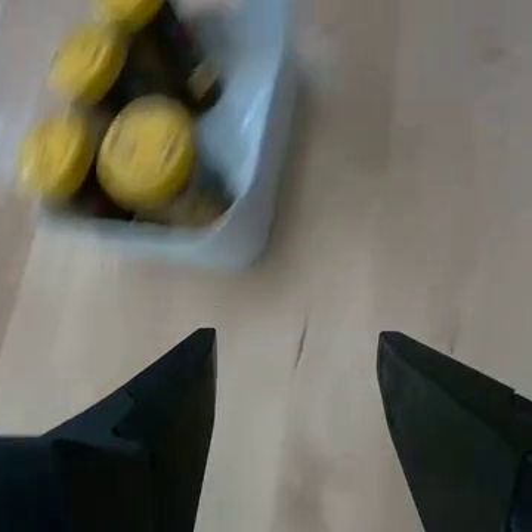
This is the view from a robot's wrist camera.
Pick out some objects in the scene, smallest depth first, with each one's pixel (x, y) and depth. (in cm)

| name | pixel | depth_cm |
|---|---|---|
| yellow-capped jar | [149, 164] | 23.7 |
| yellow-capped jar | [56, 157] | 26.1 |
| yellow-capped jar | [93, 65] | 27.3 |
| yellow-capped jar | [155, 27] | 29.8 |
| white plastic bin | [246, 136] | 35.6 |

